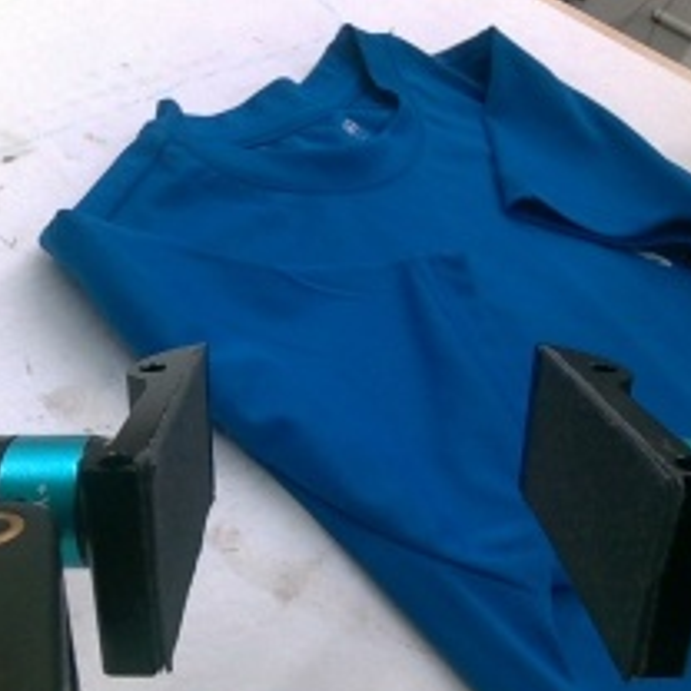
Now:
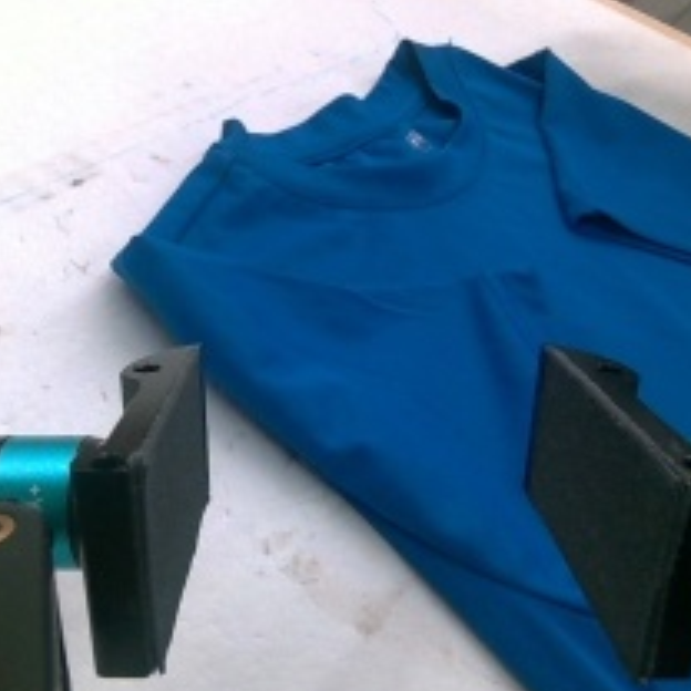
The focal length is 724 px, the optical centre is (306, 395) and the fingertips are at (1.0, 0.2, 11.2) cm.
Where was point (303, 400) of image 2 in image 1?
[230, 375]
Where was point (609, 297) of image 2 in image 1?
[538, 281]
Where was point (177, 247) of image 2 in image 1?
[108, 224]
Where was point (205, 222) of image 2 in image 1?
[137, 201]
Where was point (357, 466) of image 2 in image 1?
[279, 440]
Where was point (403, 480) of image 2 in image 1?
[324, 452]
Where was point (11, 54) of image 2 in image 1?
out of view
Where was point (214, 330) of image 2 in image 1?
[143, 306]
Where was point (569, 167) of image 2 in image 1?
[507, 156]
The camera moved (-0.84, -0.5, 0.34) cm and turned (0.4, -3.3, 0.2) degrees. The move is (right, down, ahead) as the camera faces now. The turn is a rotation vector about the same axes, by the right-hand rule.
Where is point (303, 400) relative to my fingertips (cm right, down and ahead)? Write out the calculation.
Match in image 1: (230, 375)
Lens distortion: small
Without the rotation = (230, 375) rotated by (-0.4, 3.3, -0.2) degrees = (272, 380)
Shift in x = 272 − 303 = -31 px
Pixels from centre = 272 − 306 = -34 px
Depth = (focal length × move right − pixels from centre × move ahead) ÷ shift = (724 × (-0.84) − (-34) × 0.34) ÷ (-31) = (-608.16 − (-11.56)) ÷ (-31) = -596.6 ÷ (-31) = 19.2 cm
Right of the camera = (x − centre x) × depth ÷ focal length = (303 − 306) × 19.2 ÷ 724 = -0.1 cm
Down from the camera = (y − centre y) × depth ÷ focal length = (400 − 395) × 19.2 ÷ 724 = 0.1 cm
Offset = (right, down, depth) − fingertips = (-0.1, 0.1, 19.2) − (1.0, 0.2, 11.2) = (-1.1, -0.1, 8.0) cm
Would closing now pinch that exact spot? no
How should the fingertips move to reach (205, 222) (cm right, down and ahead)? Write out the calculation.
Match in image 1: (137, 201)
Lens distortion: small
Without the rotation = (137, 201) rotated by (-0.4, 3.3, -0.2) degrees = (180, 209)
Shift in x = 180 − 205 = -25 px
Pixels from centre = 180 − 306 = -126 px
Depth = (focal length × move right − pixels from centre × move ahead) ÷ shift = (724 × (-0.84) − (-126) × 0.34) ÷ (-25) = (-608.16 − (-42.84)) ÷ (-25) = -565.32 ÷ (-25) = 22.6 cm
Right of the camera = (x − centre x) × depth ÷ focal length = (205 − 306) × 22.6 ÷ 724 = -3.2 cm
Down from the camera = (y − centre y) × depth ÷ focal length = (222 − 395) × 22.6 ÷ 724 = -5.4 cm
Offset = (right, down, depth) − fingertips = (-3.2, -5.4, 22.6) − (1.0, 0.2, 11.2) = (-4.2, -5.6, 11.4) cm
Would closing now pinch that exact spot? no
